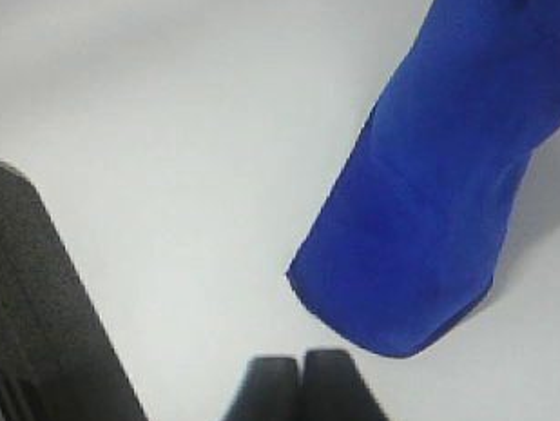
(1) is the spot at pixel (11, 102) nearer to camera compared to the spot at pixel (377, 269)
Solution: no
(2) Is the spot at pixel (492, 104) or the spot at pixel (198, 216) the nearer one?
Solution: spot at pixel (492, 104)
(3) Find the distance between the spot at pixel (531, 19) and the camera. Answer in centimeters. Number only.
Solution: 30.3
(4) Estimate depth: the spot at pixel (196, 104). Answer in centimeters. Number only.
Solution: 53.0
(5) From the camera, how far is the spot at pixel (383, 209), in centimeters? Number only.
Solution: 41.0
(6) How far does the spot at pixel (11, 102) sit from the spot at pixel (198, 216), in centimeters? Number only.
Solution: 13.1
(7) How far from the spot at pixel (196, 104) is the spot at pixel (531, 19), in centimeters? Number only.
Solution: 26.4
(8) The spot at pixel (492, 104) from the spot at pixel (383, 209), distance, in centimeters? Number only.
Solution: 8.8
